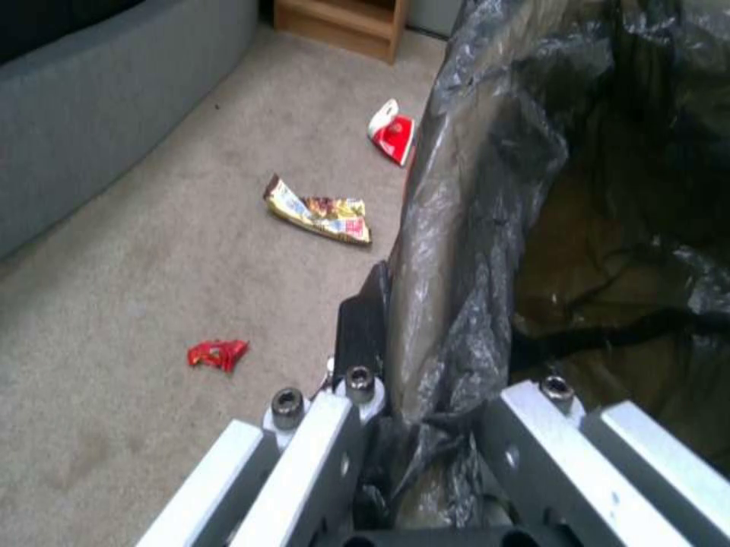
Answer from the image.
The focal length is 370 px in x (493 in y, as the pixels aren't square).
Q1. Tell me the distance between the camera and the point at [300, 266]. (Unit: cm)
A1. 61.1

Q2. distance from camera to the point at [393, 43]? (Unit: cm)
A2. 112.4

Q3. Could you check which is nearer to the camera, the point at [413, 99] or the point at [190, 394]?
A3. point at [190, 394]

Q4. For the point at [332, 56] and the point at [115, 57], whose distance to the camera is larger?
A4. point at [332, 56]

